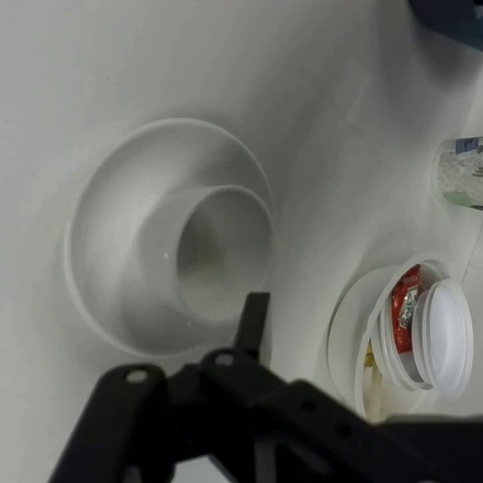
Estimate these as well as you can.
From the lens, the cup at 162,254 is about 23.1 cm away.
The white bowl at 351,329 appears at a camera distance of 36.6 cm.
As the crow flies, the pale stick-like handle at 375,392 to the white bowl at 351,329 is 4.9 cm.
From the image, the width of the cup at 162,254 is estimated at 7.9 cm.
